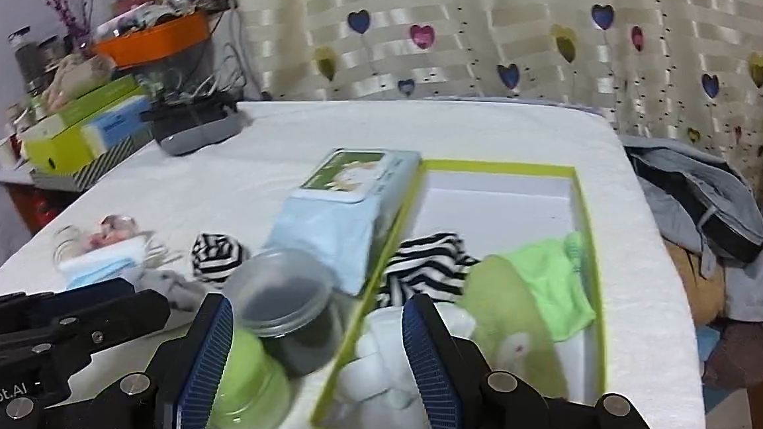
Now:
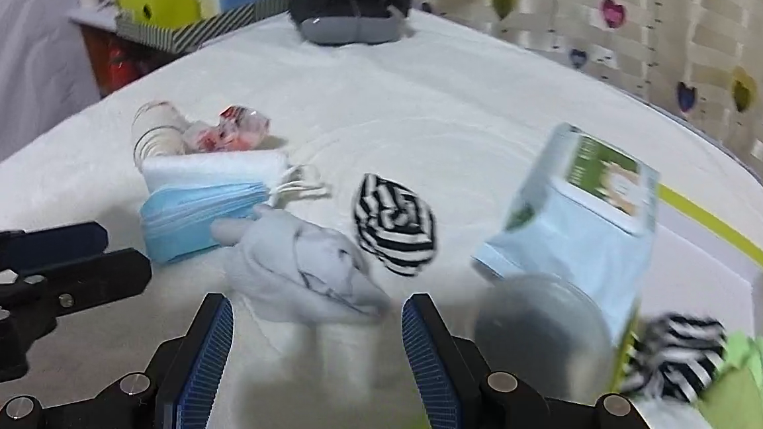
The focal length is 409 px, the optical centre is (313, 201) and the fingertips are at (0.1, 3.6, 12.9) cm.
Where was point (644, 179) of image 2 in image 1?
[386, 162]
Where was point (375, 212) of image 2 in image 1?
[197, 253]
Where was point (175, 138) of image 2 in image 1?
[76, 245]
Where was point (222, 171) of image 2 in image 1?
[106, 258]
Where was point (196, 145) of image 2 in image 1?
[88, 247]
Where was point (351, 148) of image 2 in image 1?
[196, 223]
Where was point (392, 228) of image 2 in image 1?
[205, 259]
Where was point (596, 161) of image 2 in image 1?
[338, 166]
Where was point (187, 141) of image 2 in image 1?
[82, 245]
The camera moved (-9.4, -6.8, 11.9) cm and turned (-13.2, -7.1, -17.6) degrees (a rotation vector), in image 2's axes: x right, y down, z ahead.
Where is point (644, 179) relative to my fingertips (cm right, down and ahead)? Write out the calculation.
In image 1: (386, 162)
Lens distortion: too large to triangulate
Depth ≈ 20.0 cm
Right of the camera ≈ 21.5 cm
Down from the camera ≈ -1.4 cm
From the fingertips = (right, down, depth) - fingertips = (21.5, -1.4, 20.0) - (0.1, 3.6, 12.9) = (21.4, -5.0, 7.1) cm
Between the fingers? no
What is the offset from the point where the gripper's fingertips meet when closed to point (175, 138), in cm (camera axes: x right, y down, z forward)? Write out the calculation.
In image 1: (76, 245)
Lens distortion: noticeable, but triangulation still works here
Without the rotation = (76, 245) rotated by (13.2, 7.1, 17.6) degrees = (147, 88)
Parallax in y = 88 - 138 = -50 px
Pixels from centre = 88 - 201 = -113 px
Depth = (focal length × move down - pixels from centre × move ahead) / parallax = (409 × (-6.8) - (-113) × 11.9) / (-50) = (-2781.2 - (-1344.7)) / (-50) = -1436.5 / (-50) = 28.7 cm
Right of the camera ≈ -10.2 cm
Down from the camera ≈ -4.7 cm
From the fingertips = (right, down, depth) - fingertips = (-10.2, -4.7, 28.7) - (0.1, 3.6, 12.9) = (-10.3, -8.3, 15.8) cm
Between the fingers? no
